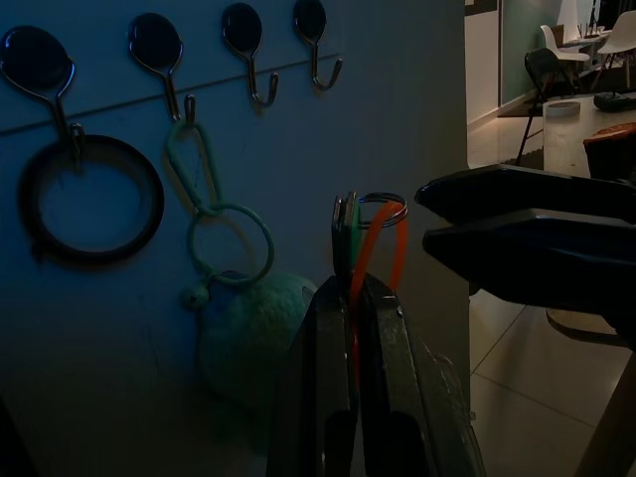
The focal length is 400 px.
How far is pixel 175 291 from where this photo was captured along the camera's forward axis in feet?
0.62

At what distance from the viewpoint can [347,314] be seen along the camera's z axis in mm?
91

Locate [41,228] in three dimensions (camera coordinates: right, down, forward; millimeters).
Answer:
(-104, -4, 147)

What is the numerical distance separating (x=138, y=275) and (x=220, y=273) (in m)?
0.04

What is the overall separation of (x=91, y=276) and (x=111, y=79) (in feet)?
0.26

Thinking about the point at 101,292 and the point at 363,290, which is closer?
the point at 363,290

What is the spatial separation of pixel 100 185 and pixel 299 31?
128 millimetres

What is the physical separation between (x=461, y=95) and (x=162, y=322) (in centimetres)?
28.4

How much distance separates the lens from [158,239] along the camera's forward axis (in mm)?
179

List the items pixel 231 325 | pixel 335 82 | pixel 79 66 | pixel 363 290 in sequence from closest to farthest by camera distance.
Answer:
pixel 363 290 → pixel 79 66 → pixel 231 325 → pixel 335 82

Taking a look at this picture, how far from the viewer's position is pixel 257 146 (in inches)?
8.10

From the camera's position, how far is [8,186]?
13.8 cm

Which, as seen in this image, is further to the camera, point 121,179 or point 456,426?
point 121,179

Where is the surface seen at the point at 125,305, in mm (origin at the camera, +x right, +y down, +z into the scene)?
(-86, 29, 175)

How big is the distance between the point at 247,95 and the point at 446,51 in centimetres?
18.5

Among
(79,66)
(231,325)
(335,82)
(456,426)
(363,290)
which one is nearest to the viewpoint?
(456,426)

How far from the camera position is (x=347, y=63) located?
236mm

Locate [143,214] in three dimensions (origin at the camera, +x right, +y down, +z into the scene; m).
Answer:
(-0.076, -0.011, 0.172)

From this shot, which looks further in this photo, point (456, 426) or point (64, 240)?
point (64, 240)

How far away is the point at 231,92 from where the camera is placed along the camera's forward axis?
0.19m

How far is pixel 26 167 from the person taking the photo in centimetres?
14.1

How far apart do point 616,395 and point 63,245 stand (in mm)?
665

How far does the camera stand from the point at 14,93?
0.14m
